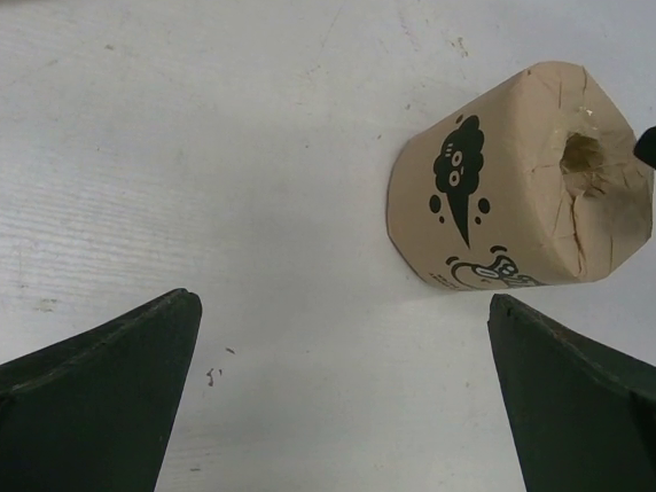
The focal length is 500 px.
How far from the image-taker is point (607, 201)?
0.776 ft

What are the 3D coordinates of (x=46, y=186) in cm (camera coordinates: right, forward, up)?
(-13.0, 23.7, 2.8)

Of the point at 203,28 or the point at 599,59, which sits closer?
the point at 203,28

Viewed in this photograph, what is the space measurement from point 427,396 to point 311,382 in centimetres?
8.0

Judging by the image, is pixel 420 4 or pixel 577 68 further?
pixel 420 4

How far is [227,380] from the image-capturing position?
26.0 centimetres

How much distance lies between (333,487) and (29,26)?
28.2 cm

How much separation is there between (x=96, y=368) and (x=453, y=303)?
0.265 meters

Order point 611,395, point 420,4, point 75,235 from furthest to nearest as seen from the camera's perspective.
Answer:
1. point 420,4
2. point 75,235
3. point 611,395

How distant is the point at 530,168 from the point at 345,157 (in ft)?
0.399

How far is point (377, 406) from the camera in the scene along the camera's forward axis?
0.295 metres

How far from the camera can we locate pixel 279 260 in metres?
0.281

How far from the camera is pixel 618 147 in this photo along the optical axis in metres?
0.247

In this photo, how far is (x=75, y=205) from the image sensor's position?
24.1 cm

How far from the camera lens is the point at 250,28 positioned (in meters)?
0.290

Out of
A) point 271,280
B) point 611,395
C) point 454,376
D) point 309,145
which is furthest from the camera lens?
point 454,376

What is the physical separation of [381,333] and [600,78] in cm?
32.0

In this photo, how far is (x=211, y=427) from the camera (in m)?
0.254

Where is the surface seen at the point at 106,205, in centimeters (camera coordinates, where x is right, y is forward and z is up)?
(-10.7, 24.7, 1.9)

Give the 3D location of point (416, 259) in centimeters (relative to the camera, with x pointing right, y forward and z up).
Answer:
(5.4, 29.7, -0.8)

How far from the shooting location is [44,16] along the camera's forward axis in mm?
245

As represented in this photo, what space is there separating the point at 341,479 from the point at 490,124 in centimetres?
20.8

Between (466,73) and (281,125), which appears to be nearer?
(281,125)
